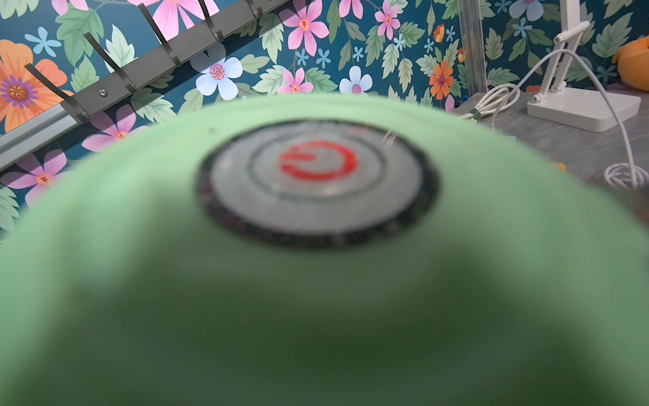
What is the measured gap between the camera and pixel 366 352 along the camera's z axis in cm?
6.9

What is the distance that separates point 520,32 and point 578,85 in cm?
16.8

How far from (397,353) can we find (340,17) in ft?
1.956

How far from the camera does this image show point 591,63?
1.719 feet

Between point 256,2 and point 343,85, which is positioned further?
point 343,85

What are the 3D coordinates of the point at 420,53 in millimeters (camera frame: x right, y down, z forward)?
(236, -344, 624)

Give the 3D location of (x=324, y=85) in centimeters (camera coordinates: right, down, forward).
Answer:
(-0.1, -23.5, 54.0)

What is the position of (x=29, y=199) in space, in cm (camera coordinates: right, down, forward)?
(-45.6, -0.5, 38.3)

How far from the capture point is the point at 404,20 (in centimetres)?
58.2

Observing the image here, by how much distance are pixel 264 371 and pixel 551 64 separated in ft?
2.164

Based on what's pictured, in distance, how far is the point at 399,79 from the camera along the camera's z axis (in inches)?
24.36

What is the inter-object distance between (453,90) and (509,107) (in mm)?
164

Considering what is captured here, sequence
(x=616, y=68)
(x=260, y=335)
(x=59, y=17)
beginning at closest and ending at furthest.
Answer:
(x=260, y=335), (x=59, y=17), (x=616, y=68)

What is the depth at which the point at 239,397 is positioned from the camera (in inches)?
2.57

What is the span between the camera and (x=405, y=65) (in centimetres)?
61.4

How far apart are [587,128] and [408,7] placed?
418 mm

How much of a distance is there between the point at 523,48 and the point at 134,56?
31.93 inches

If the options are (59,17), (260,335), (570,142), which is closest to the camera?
(260,335)

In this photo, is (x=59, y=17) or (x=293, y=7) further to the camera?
(x=293, y=7)

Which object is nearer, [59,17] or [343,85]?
[59,17]

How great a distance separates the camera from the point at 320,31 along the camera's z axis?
1.659 ft

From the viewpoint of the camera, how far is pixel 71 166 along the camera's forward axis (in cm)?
39.4

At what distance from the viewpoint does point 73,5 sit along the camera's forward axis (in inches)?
13.56
